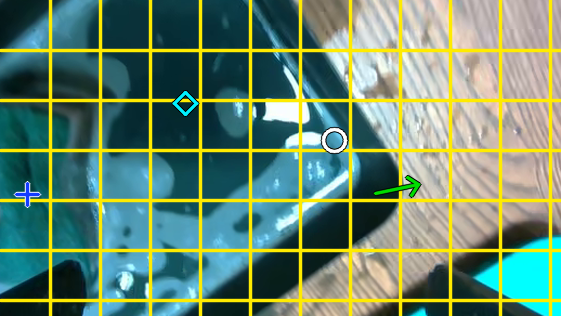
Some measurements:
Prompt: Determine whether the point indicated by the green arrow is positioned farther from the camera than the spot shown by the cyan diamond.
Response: Yes.

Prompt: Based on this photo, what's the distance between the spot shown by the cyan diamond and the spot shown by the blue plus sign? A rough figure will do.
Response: 9 centimeters.

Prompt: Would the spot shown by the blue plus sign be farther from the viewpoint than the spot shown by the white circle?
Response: No.

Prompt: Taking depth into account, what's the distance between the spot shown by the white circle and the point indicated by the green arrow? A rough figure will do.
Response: 7 centimeters.

